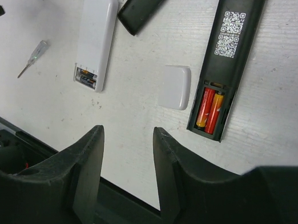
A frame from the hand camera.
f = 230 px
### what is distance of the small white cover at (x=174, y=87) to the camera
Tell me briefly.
Estimated at 260 millimeters.

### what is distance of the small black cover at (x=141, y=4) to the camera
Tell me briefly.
Estimated at 270 millimeters.

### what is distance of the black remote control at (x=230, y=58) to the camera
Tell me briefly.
Estimated at 211 millimeters.

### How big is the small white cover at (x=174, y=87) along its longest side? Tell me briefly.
Approximately 50 millimeters.

